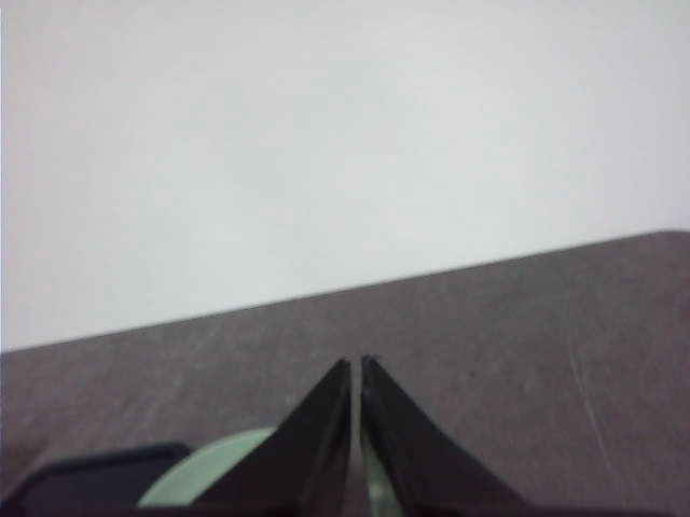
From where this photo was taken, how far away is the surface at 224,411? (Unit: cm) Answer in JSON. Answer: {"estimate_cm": 50.6}
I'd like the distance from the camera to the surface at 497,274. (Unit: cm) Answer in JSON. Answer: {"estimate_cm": 70.8}
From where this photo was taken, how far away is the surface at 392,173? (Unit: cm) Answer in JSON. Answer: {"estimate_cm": 69.9}
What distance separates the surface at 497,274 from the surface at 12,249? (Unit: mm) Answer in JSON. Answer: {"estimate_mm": 729}
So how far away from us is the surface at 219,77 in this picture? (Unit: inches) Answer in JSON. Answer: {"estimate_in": 25.6}
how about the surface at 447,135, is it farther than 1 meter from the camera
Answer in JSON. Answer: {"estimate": false}
